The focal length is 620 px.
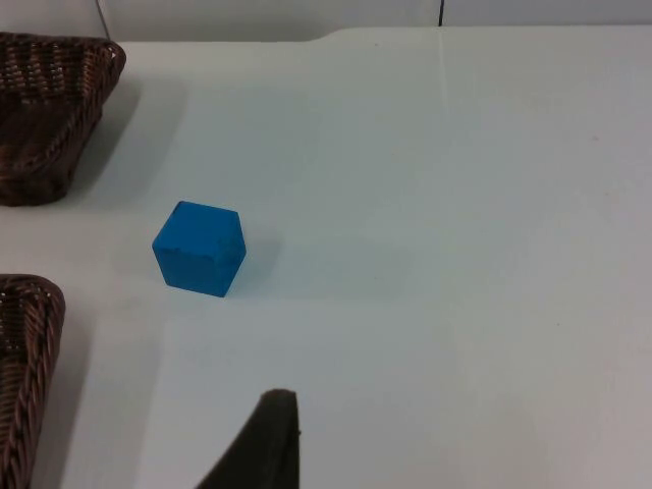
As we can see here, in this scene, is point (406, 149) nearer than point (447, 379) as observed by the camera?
No

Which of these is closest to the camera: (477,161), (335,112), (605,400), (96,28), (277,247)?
(605,400)

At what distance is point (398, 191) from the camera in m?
0.548

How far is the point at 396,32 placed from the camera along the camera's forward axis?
71.8 cm

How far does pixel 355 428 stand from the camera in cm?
40.6

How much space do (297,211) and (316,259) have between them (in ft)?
0.189

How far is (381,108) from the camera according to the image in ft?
2.058

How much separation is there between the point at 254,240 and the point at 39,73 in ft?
0.971

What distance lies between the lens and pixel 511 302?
0.467m

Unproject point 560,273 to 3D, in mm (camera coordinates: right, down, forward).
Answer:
(182, 9, 483)

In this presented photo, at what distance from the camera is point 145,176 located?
1.880 feet

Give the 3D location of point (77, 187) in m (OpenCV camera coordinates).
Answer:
(-0.223, -0.067, 0.566)

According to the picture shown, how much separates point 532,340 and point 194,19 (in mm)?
536

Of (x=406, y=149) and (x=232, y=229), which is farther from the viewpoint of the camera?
(x=406, y=149)

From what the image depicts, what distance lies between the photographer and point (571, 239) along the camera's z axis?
0.504m

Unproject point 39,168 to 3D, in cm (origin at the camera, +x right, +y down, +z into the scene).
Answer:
(-22.4, -7.4, 49.1)

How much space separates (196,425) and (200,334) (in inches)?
2.83

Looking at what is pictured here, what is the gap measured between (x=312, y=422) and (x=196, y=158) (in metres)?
0.293

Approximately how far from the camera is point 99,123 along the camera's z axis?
62.8cm

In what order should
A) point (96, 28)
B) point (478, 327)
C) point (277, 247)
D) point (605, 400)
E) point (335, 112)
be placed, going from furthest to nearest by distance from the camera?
point (96, 28), point (335, 112), point (277, 247), point (478, 327), point (605, 400)

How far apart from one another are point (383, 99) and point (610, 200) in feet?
0.786

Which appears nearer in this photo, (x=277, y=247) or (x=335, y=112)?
(x=277, y=247)

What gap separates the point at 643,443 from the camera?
1.288 feet
